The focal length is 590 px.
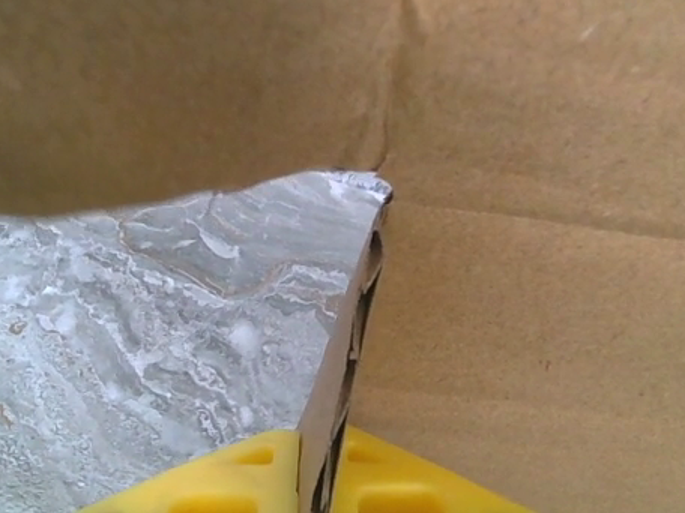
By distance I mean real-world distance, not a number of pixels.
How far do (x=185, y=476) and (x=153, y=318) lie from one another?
242mm

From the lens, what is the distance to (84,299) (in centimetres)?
29.8

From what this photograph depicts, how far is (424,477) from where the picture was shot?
7.3cm

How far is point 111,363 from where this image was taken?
0.905 feet

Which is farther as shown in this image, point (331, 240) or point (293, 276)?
point (331, 240)

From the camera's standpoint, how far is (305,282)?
0.35m

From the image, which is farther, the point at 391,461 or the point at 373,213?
the point at 373,213

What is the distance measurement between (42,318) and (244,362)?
102 mm

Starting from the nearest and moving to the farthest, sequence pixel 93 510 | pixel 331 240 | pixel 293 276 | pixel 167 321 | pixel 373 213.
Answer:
pixel 93 510 < pixel 167 321 < pixel 293 276 < pixel 331 240 < pixel 373 213

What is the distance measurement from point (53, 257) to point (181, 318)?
8.1 centimetres

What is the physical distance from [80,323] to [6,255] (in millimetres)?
62

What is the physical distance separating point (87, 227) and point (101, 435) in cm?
13.7

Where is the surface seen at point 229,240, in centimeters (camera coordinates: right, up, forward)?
(-7.0, 1.0, 36.1)

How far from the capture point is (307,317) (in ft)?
1.09

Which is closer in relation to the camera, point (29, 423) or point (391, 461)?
point (391, 461)

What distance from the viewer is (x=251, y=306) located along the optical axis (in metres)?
0.33

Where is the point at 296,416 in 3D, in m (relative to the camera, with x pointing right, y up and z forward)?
(-0.022, -0.077, 0.284)

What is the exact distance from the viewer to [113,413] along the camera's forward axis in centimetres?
25.8

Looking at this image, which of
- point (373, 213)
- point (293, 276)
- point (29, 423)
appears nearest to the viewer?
point (29, 423)

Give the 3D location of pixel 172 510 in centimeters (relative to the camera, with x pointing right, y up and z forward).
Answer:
(-1.9, -2.9, 6.6)

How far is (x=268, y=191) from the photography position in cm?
40.9

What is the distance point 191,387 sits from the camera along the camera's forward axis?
279mm
